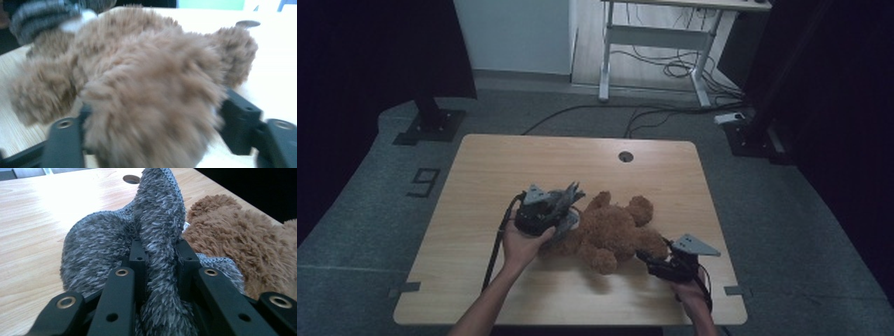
### Is pixel 265,114 nearer to the camera than the furry brown limb @ 154,115, or the other way round?
furry brown limb @ 154,115

### Estimate depth: pixel 261,72. (Unit: inches) Round it.
9

### how far apart pixel 286,118 and the furry brown limb @ 154,115
(Unit: inches) Round it.
7

### Of pixel 10,122 and pixel 210,16, which lies nearer to the camera?
pixel 10,122

### Compare the depth of pixel 267,40 and pixel 286,118. Which is farther?
pixel 267,40

### What's the as-the-crow-flies distance from pixel 10,122 to pixel 265,114 in inches? Round it.
13

### What's the as-the-crow-flies distance from pixel 261,72 to pixel 267,40 in inches? Round it.
4

